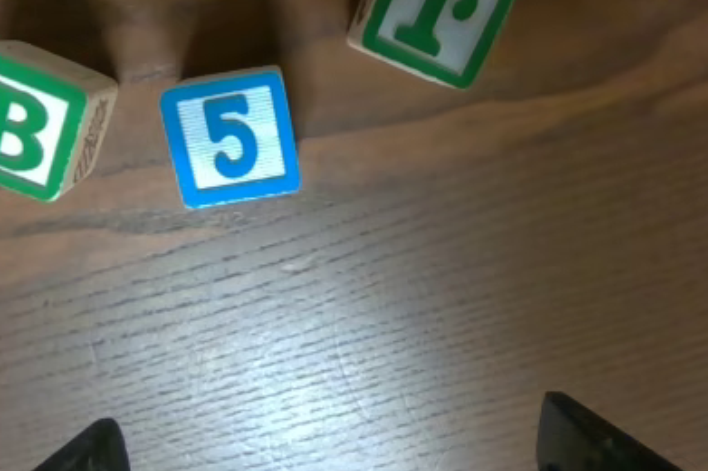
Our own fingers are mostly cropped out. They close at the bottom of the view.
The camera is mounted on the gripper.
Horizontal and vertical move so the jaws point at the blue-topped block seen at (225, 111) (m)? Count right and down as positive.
-0.022, -0.041
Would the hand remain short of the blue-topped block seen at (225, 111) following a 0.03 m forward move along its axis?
yes
